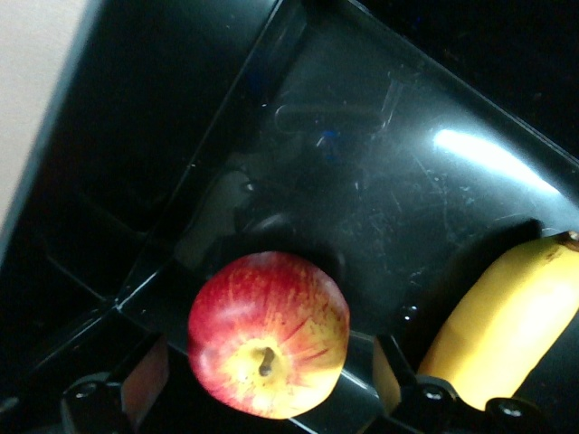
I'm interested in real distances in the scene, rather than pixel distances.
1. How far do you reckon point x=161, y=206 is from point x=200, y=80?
Roughly 3.1 inches in a straight line.
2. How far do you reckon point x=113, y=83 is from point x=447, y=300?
Roughly 7.4 inches in a straight line.
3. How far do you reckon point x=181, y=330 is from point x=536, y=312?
Roughly 7.6 inches in a straight line.
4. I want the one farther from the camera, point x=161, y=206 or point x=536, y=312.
That would be point x=161, y=206.
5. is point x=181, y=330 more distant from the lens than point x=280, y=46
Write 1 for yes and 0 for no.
1
